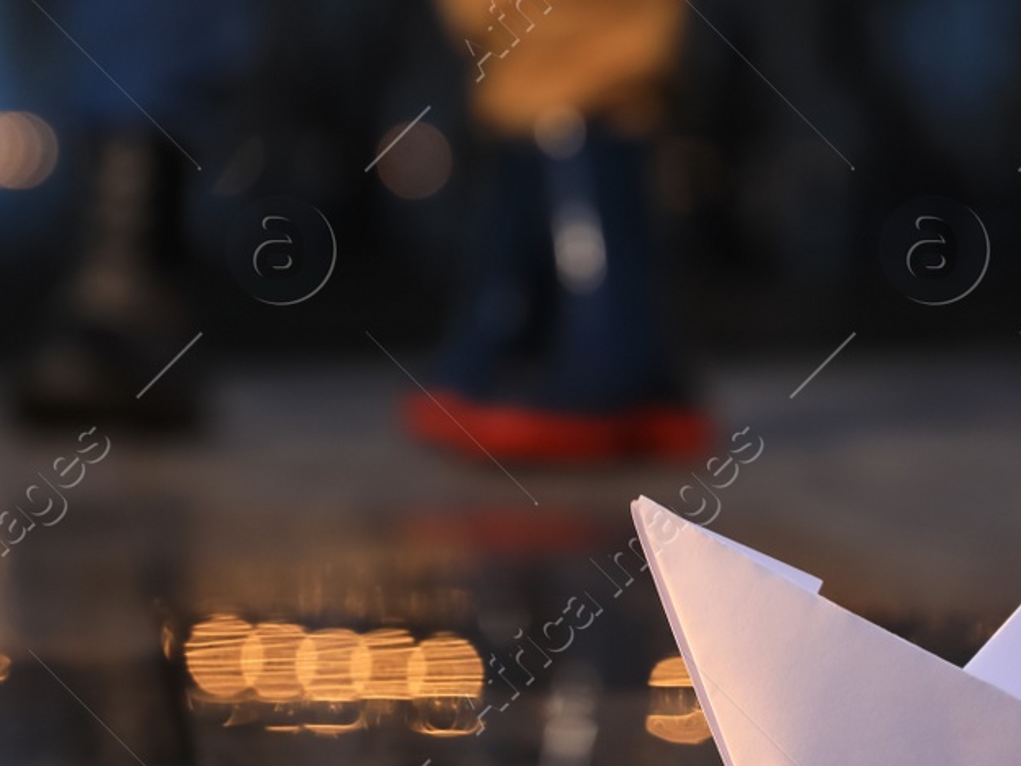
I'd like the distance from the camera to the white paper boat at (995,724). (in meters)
1.18 m
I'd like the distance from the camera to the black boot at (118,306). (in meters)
2.12 m
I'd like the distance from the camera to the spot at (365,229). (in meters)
3.09 m
